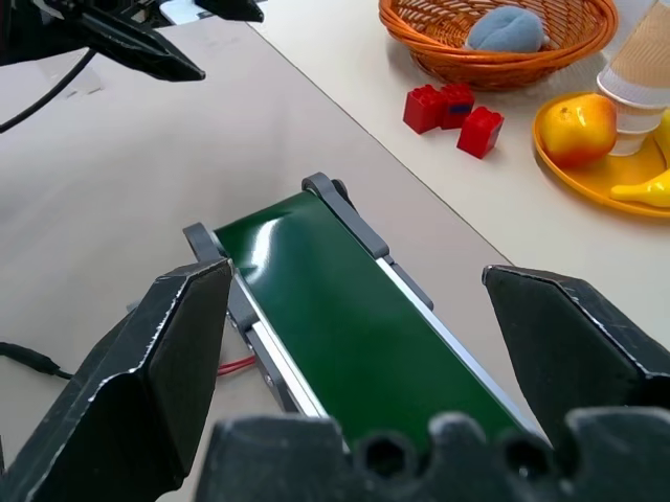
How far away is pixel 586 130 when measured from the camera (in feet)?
1.23

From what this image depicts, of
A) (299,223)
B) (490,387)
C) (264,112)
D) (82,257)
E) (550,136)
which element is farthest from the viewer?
(264,112)

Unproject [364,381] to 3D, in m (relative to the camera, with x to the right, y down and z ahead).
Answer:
(0.018, 0.068, 0.221)

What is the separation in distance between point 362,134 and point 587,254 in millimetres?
250

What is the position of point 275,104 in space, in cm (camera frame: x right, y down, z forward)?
(-6.6, -17.8, 49.1)

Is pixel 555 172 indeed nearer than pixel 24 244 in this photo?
No

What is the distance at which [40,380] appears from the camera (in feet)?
0.93

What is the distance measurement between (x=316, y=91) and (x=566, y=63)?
27.8 cm

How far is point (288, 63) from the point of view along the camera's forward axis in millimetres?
551

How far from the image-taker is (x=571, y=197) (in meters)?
0.40

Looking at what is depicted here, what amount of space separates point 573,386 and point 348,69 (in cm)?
53.9

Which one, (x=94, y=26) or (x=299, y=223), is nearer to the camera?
(x=94, y=26)

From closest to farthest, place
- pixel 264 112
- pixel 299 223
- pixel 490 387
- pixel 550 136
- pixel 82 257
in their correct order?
pixel 490 387
pixel 299 223
pixel 82 257
pixel 550 136
pixel 264 112

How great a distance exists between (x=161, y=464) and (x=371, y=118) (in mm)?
454

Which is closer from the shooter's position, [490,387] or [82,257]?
[490,387]

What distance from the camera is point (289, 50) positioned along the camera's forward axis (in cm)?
57.0

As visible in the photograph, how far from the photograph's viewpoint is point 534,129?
1.402 ft

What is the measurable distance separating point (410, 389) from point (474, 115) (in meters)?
0.30

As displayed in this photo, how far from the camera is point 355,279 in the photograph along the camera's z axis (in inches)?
10.29

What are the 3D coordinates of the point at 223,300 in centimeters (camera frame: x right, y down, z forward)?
(-2.5, 1.1, 9.8)

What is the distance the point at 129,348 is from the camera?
0.06 meters

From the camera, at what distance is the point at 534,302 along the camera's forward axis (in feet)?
0.27

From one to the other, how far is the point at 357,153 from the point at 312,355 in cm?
26.6
